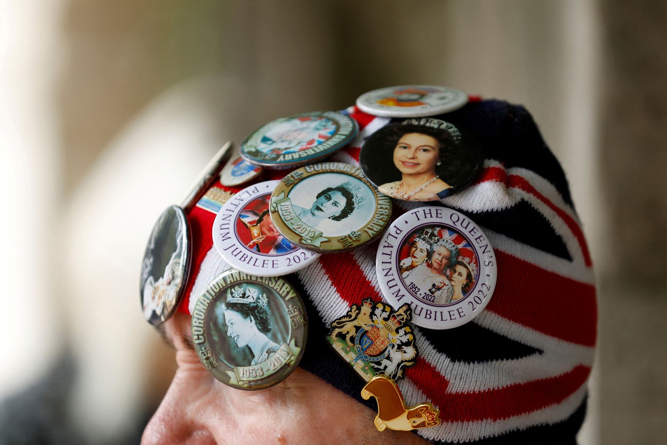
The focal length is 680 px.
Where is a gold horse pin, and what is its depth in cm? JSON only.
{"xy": [398, 407], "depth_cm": 31.1}
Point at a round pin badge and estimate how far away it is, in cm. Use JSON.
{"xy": [437, 266], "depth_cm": 31.5}
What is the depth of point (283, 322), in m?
0.308
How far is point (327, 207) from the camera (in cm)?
32.1
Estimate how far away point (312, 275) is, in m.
0.315
